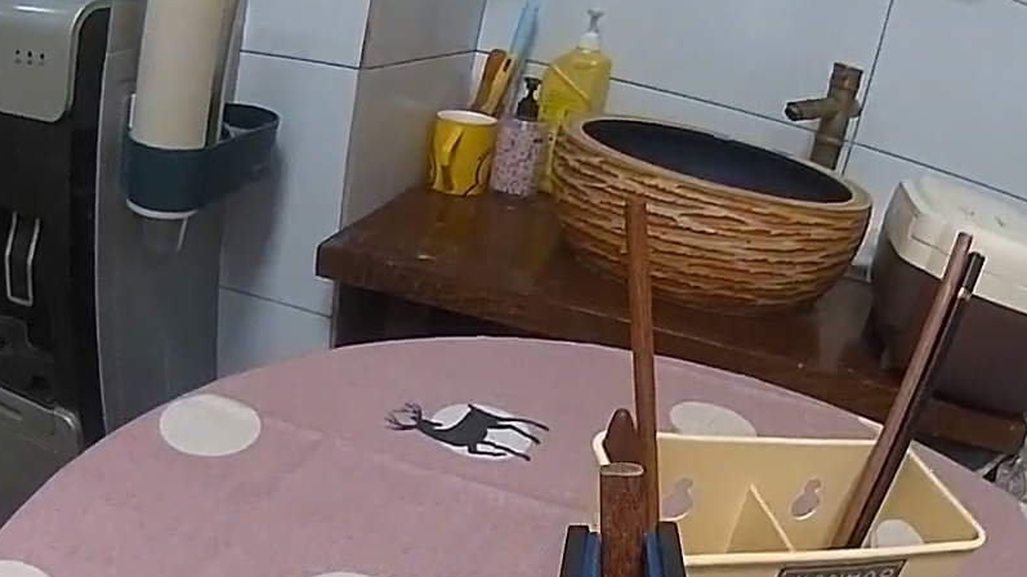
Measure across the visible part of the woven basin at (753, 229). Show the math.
True size ~ 34.4 cm
Opposite edges: (553, 174), (848, 263)
Size in pixels = sqrt((848 - 553)**2 + (263 - 174)**2) = 308 px
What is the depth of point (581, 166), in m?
0.844
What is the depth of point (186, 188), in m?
0.649
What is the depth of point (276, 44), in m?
0.794
